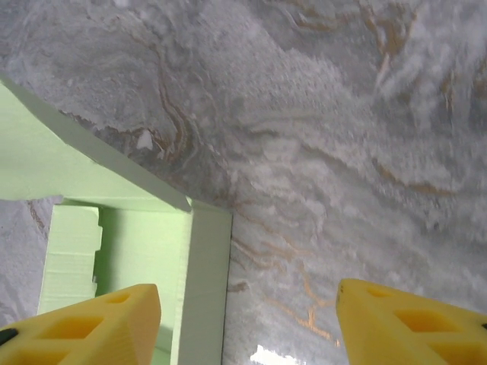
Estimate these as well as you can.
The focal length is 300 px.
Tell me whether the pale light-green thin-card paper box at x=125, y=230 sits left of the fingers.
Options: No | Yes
Yes

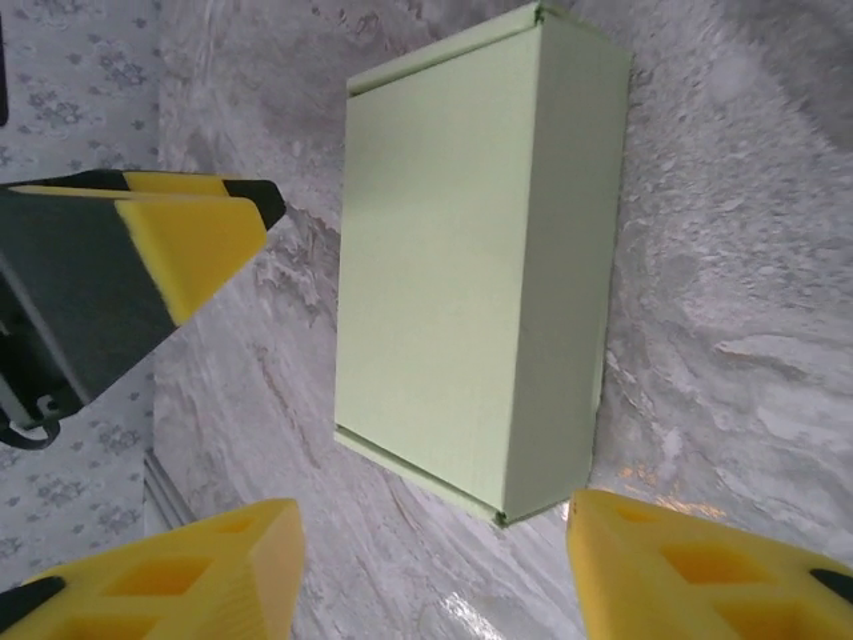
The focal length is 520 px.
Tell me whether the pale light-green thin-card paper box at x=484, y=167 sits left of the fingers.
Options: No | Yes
No

